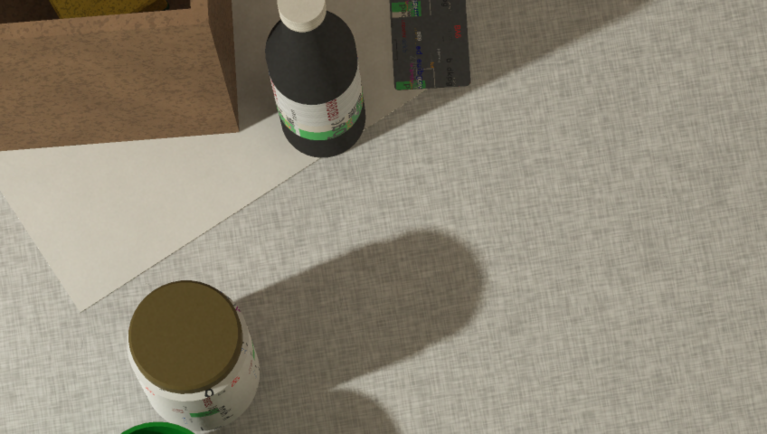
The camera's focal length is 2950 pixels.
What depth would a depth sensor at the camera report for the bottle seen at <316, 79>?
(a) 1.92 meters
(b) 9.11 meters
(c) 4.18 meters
a
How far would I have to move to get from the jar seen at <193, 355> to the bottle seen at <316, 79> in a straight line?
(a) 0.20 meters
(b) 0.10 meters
a
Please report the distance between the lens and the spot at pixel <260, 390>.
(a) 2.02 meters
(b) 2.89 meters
a
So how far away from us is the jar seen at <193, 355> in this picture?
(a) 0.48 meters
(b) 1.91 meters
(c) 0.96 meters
b
